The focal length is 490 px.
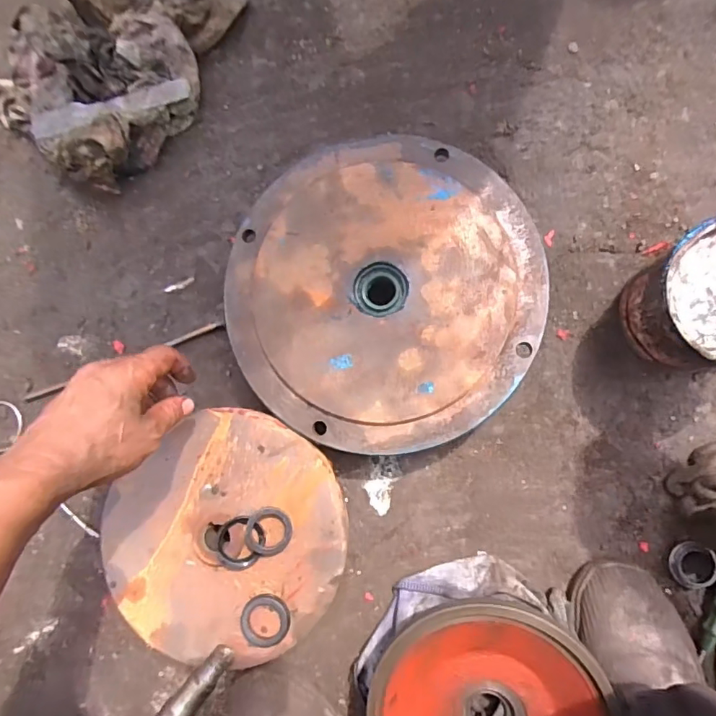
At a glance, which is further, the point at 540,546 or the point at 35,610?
the point at 35,610

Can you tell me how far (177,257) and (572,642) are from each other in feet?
1.764

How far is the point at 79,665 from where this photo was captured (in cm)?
52.7

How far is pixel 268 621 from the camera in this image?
450 millimetres

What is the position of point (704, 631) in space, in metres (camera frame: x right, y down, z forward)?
(0.322, 0.255, 0.445)

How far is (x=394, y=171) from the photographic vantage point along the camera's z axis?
18.68 inches

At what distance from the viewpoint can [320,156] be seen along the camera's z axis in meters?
0.490

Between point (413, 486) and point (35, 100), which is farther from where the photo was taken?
point (35, 100)

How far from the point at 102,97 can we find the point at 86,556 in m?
0.492

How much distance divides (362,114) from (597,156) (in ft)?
0.826

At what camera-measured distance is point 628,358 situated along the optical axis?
48.4 cm

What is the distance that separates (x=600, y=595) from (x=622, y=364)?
0.219m

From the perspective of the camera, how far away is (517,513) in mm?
488

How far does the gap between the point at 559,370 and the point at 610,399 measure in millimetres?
55

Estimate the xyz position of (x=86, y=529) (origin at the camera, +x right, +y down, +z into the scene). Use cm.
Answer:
(-29.5, 18.7, 53.7)

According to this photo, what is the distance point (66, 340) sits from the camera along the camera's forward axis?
0.564 m

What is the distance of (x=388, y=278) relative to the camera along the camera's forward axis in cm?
47.0

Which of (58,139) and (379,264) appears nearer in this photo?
(379,264)

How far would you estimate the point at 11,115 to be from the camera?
576mm

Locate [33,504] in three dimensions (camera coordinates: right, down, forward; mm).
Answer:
(-197, 89, 301)

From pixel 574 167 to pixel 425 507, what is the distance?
0.382 m
